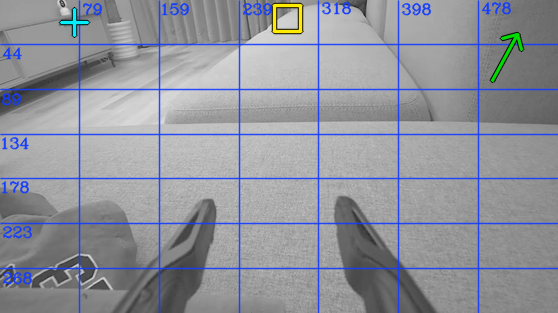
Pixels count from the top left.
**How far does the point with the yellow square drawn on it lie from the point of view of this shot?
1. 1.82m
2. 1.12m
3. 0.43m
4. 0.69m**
1

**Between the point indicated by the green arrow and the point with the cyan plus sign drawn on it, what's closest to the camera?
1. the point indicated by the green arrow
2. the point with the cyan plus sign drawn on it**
1

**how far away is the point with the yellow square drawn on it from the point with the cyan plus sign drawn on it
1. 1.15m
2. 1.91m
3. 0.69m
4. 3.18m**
2

